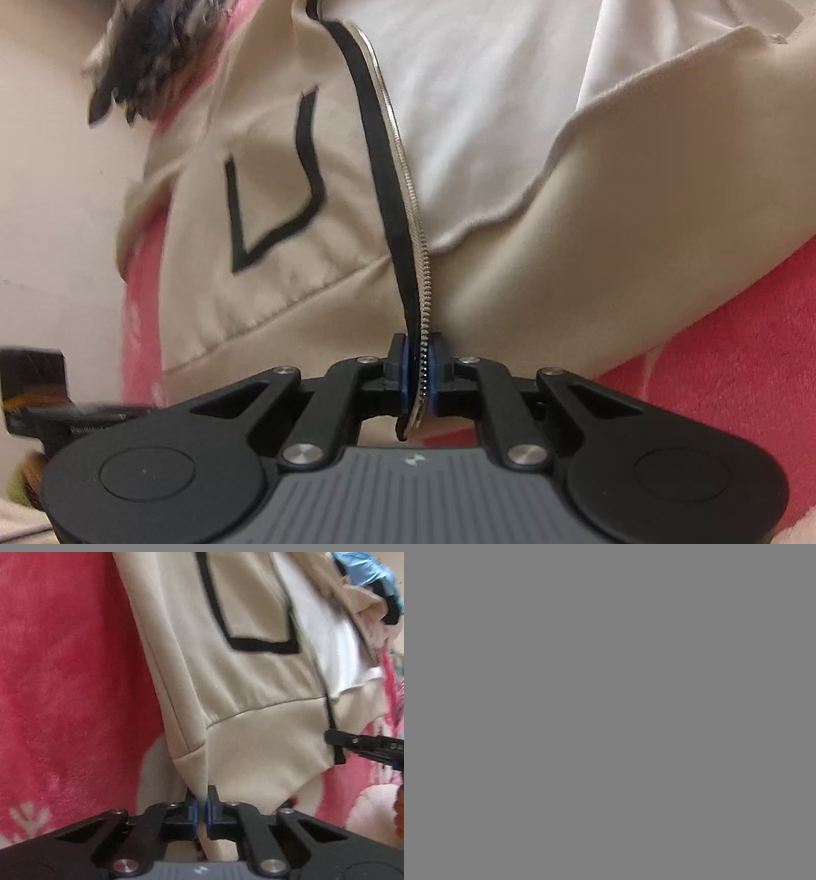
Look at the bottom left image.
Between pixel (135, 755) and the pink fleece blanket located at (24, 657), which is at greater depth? Pixel (135, 755)
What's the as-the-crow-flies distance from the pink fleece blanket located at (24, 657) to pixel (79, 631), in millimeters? 40 millimeters
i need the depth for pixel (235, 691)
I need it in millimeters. 212 millimeters
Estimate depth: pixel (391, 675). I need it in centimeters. 93.6 centimeters
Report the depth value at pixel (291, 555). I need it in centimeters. 37.7 centimeters
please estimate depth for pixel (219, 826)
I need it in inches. 3.7 inches
